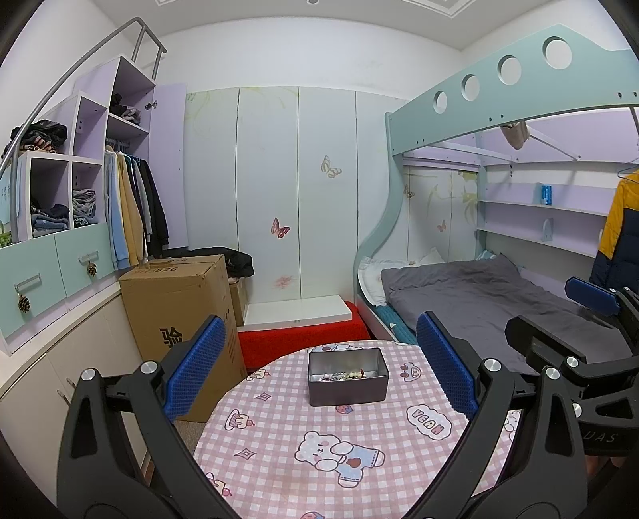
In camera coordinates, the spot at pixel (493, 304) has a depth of 104.6 centimeters.
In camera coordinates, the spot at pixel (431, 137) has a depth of 108.4 centimeters.
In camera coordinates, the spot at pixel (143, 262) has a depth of 102.7 centimeters.
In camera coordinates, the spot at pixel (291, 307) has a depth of 154.5 centimeters.
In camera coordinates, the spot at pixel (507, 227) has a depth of 152.0 centimeters.
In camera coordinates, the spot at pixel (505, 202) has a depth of 146.1 centimeters.
